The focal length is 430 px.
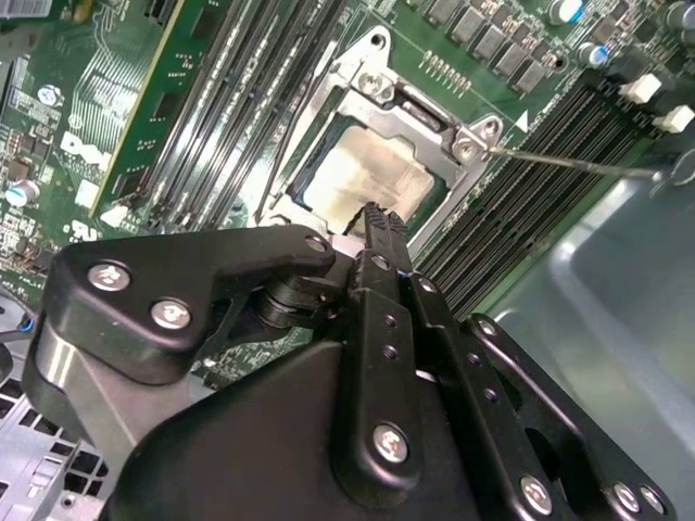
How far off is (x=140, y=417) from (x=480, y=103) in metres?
0.157

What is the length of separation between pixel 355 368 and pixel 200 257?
0.038m

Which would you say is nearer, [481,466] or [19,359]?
[481,466]

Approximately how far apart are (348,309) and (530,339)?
12.3cm

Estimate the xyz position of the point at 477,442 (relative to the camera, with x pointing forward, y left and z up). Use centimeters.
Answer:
(7.3, -2.2, -3.1)

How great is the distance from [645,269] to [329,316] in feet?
0.415

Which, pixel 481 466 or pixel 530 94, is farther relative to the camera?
pixel 530 94

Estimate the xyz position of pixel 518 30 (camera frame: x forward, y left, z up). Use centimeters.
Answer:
(15.3, -6.2, 8.2)

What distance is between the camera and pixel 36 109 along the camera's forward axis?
16.3cm

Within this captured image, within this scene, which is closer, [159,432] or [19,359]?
[159,432]

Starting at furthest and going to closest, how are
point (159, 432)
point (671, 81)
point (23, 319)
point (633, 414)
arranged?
point (23, 319) > point (671, 81) > point (633, 414) > point (159, 432)

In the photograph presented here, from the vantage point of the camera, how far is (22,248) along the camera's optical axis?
0.627ft

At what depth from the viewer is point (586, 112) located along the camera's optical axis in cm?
16.7

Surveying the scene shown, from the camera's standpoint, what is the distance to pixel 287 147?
171 millimetres

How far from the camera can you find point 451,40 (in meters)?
0.155

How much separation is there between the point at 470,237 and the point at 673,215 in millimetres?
76

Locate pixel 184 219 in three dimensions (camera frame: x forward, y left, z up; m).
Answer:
(0.183, 0.069, 0.017)

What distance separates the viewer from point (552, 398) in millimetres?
99

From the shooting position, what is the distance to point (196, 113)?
6.41 inches

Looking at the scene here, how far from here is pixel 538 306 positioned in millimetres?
194

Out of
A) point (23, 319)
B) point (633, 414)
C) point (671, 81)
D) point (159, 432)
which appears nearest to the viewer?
point (159, 432)

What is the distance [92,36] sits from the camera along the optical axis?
0.496ft

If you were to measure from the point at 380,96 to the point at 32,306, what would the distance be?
18.8 cm
